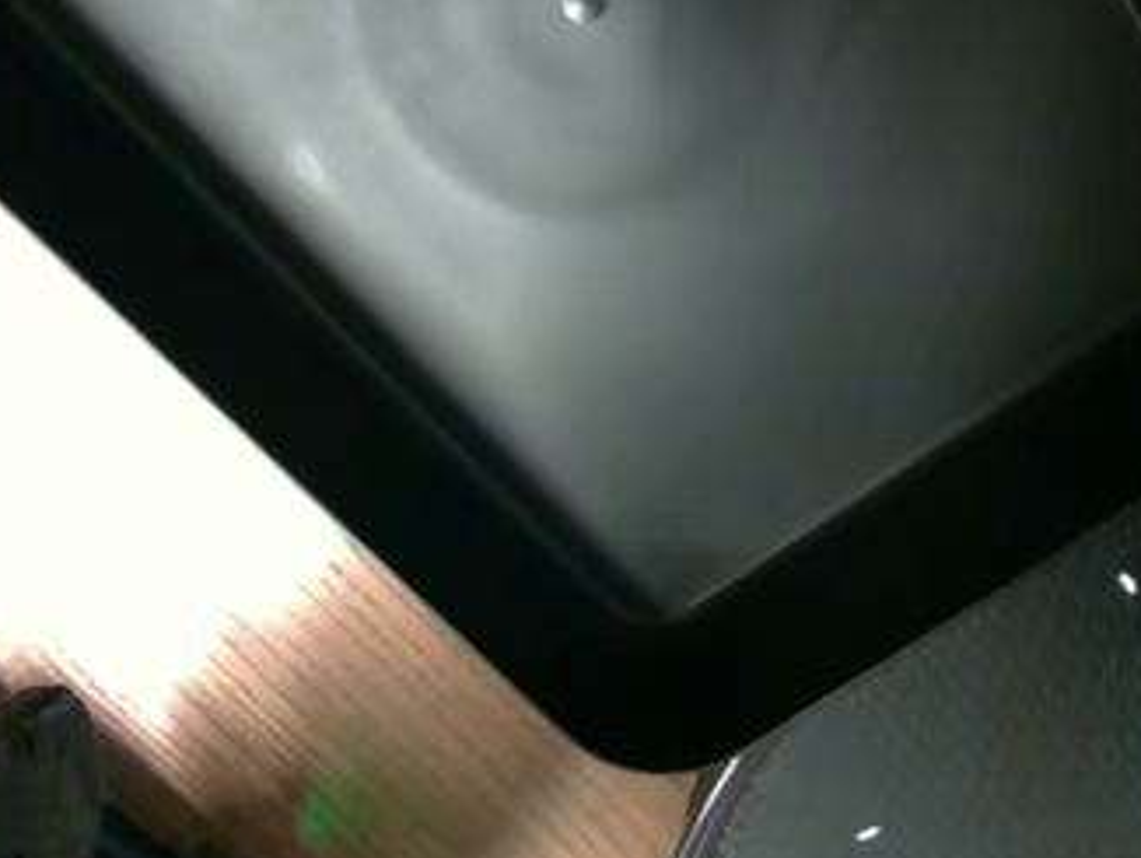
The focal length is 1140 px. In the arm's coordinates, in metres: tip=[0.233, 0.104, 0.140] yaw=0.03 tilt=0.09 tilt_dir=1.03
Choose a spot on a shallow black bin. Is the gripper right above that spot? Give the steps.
Shallow black bin: pixel (554, 124)
Spot straight below the gripper: (594, 228)
Error right in the image ≈ -0.007 m
Error up in the image ≈ 0.022 m
Image right, in the arm's axes = (cos(yaw), sin(yaw)) = (cos(0.03), sin(0.03)) = (1.000, 0.030)
Image up, in the arm's axes = (-sin(yaw), cos(yaw)) = (-0.030, 1.000)
Move = error right * image right + error up * image up = -0.007 * (1.000, 0.030) + 0.022 * (-0.030, 1.000) = (-0.008, 0.022) m
New position = tip + move = (0.233, 0.104) + (-0.008, 0.022) = (0.225, 0.126) m
Length of the move = sqrt((-0.008)^2 + 0.022^2) = 0.023 m
Lined up (within 0.02 m)? 0.023 >= 0.02, so no
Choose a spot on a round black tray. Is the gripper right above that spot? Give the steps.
Round black tray: pixel (978, 793)
Spot straight below the gripper: (594, 228)
Error right in the image ≈ 0.101 m
Error up in the image ≈ -0.151 m
Image right, in the arm's axes = (cos(yaw), sin(yaw)) = (cos(0.03), sin(0.03)) = (1.000, 0.030)
Image up, in the arm's axes = (-sin(yaw), cos(yaw)) = (-0.030, 1.000)
Move = error right * image right + error up * image up = 0.101 * (1.000, 0.030) + (-0.151) * (-0.030, 1.000) = (0.106, -0.148) m
New position = tip + move = (0.233, 0.104) + (0.106, -0.148) = (0.339, -0.044) m
Length of the move = sqrt(0.106^2 + (-0.148)^2) = 0.182 m
Lined up (within 0.02 m)? 0.182 >= 0.02, so no
